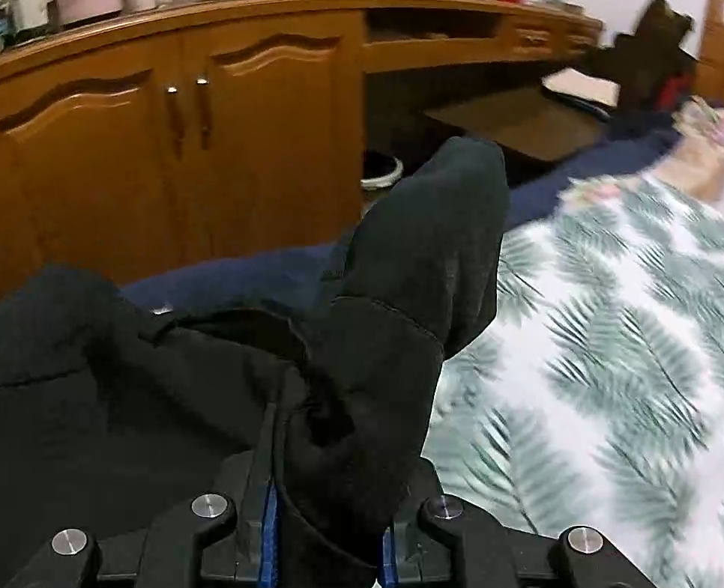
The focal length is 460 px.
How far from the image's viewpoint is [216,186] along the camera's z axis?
0.813m

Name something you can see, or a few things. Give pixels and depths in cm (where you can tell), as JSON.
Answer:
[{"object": "fern-print cover", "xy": [667, 390]}, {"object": "long wooden cabinet", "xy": [150, 143], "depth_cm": 68.1}]

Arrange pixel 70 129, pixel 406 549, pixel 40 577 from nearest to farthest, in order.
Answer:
pixel 40 577
pixel 406 549
pixel 70 129

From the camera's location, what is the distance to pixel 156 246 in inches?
30.81

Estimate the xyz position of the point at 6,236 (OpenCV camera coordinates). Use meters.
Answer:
(-0.558, -0.095, 0.569)

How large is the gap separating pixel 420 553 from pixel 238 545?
0.032 m

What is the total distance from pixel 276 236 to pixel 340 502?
0.919 m

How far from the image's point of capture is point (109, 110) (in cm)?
60.2

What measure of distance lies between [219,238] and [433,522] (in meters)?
0.860

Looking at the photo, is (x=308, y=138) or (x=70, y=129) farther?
(x=308, y=138)

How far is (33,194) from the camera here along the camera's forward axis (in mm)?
576

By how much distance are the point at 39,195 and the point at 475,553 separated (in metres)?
0.760

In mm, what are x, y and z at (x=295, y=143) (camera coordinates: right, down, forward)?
(-129, -302, 887)

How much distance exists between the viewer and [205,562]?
0.212 ft

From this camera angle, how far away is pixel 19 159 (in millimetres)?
534

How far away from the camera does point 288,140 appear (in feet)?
2.859

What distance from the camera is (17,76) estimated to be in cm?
47.2
